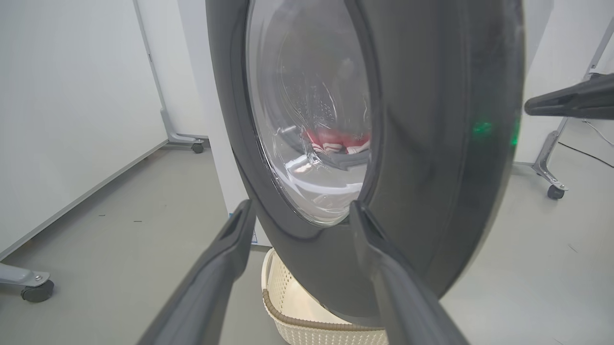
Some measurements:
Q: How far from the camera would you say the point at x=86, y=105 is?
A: 79.6 cm.
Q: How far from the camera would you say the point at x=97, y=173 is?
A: 86.6 cm.
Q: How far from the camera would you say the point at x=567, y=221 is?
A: 80.7 cm.
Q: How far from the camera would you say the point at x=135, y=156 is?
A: 104.3 cm.
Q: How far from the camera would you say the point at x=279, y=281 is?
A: 52.3 cm.
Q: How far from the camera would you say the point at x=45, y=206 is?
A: 70.7 cm.
